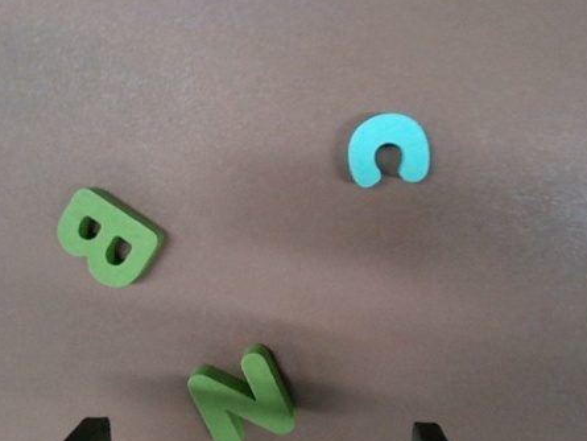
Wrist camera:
Operator: i need the depth for the point at x=107, y=346
Robot: Its depth is about 17.8cm.
Operator: Distance from the point at x=107, y=346 to the point at x=230, y=421?
Robot: Looks like 5.1cm.
Operator: Could you work out the distance between the point at x=292, y=56 and the point at x=317, y=75?
Robot: 1.0cm or so.
Operator: Depth estimate for the point at x=317, y=75, please.
Robot: About 16.3cm.
Operator: What's the camera's distance to the point at x=230, y=421?
Robot: Its depth is about 17.4cm.
Operator: Depth reading at the point at x=519, y=83?
Robot: About 16.1cm.
